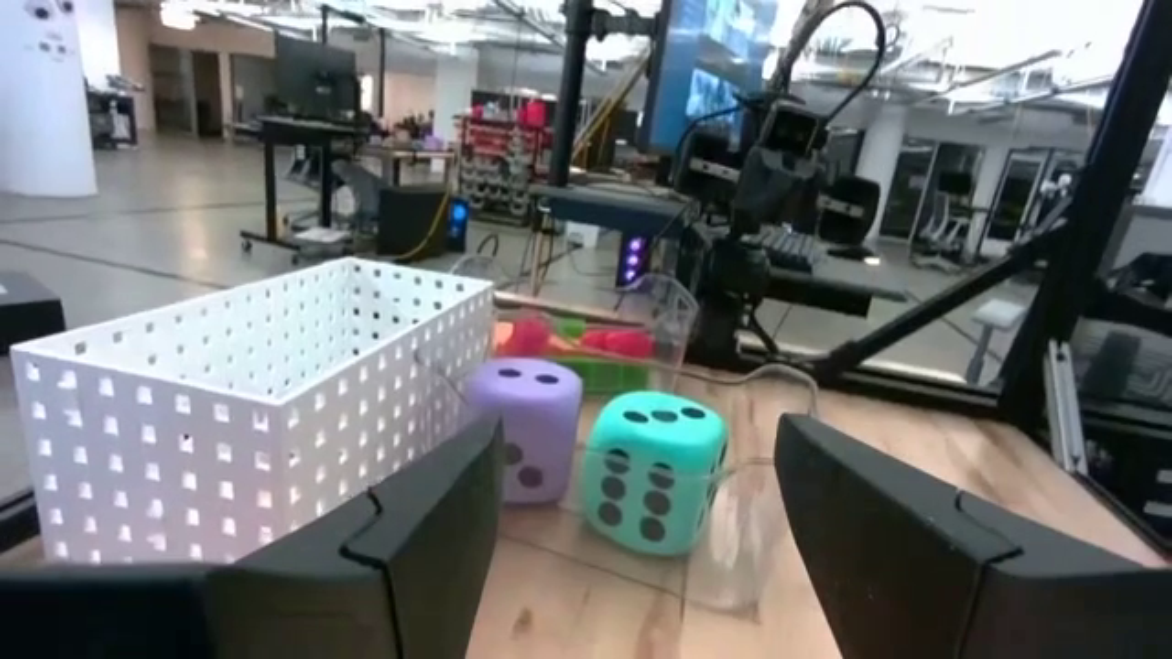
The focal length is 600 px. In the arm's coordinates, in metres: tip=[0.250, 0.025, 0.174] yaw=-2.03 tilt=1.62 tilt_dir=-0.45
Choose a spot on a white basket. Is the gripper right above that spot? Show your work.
White basket: at (240, 412)
Spot straight below the gripper: below the picture
Error right in the picture ≈ -0.158 m
Error up in the picture ≈ 0.138 m
Picture right, in the arm's axes = (cos(yaw), sin(yaw)) = (cos(-2.03), sin(-2.03)) = (-0.443, -0.896)
Picture up, in the arm's axes = (-sin(yaw), cos(yaw)) = (0.896, -0.443)
Move = error right · picture right + error up · picture up = -0.158 · (-0.443, -0.896) + 0.138 · (0.896, -0.443) = (0.194, 0.080) m
Goal = tip + move = (0.250, 0.025) + (0.194, 0.080) = (0.444, 0.105) m
Distance to move = √(0.194² + 0.080²) = 0.210 m
Lined up (within 0.02 m)? 0.210 ≥ 0.02, so no
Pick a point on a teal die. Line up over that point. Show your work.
Teal die: at (652, 471)
Spot straight below the gripper: below the picture
Error right in the picture ≈ 0.042 m
Error up in the picture ≈ 0.222 m
Picture right, in the arm's axes = (cos(yaw), sin(yaw)) = (cos(-2.03), sin(-2.03)) = (-0.443, -0.896)
Picture up, in the arm's axes = (-sin(yaw), cos(yaw)) = (0.896, -0.443)
Move = error right · picture right + error up · picture up = 0.042 · (-0.443, -0.896) + 0.222 · (0.896, -0.443) = (0.180, -0.136) m
Goal = tip + move = (0.250, 0.025) + (0.180, -0.136) = (0.430, -0.111) m
Distance to move = √(0.180² + (-0.136)²) = 0.226 m
Lined up before the move (within 0.02 m)? 0.226 ≥ 0.02, so no
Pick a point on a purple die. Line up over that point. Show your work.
Purple die: at (526, 425)
Spot straight below the gripper: below the picture
Error right in the picture ≈ -0.039 m
Error up in the picture ≈ 0.262 m
Picture right, in the arm's axes = (cos(yaw), sin(yaw)) = (cos(-2.03), sin(-2.03)) = (-0.443, -0.896)
Picture up, in the arm's axes = (-sin(yaw), cos(yaw)) = (0.896, -0.443)
Move = error right · picture right + error up · picture up = -0.039 · (-0.443, -0.896) + 0.262 · (0.896, -0.443) = (0.252, -0.081) m
Goal = tip + move = (0.250, 0.025) + (0.252, -0.081) = (0.502, -0.056) m
Distance to move = √(0.252² + (-0.081)²) = 0.265 m
Lined up before the move (within 0.02 m)? 0.265 ≥ 0.02, so no
